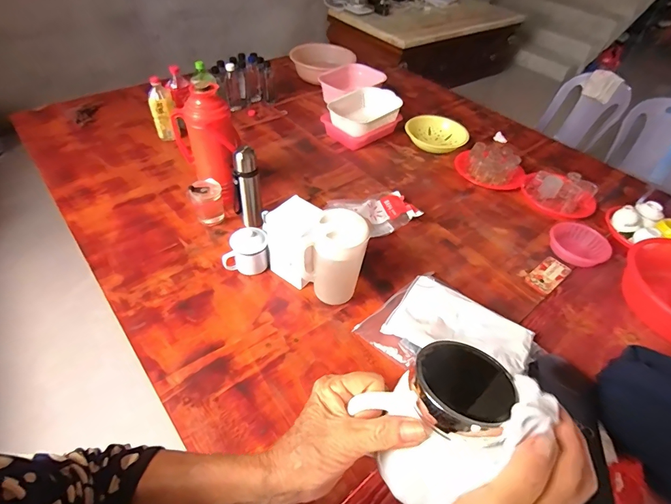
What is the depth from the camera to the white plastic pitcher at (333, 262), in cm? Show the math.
Opposite edges: (335, 208), (335, 305)
Physical size across the view ≈ 23.2 cm
Size in pixels = 305 - 208 = 97 px
Focal length ≈ 370 px
Distance from the camera = focal length · physical size / size in pixels = 370 · 23.2 / 97 = 88.5 cm
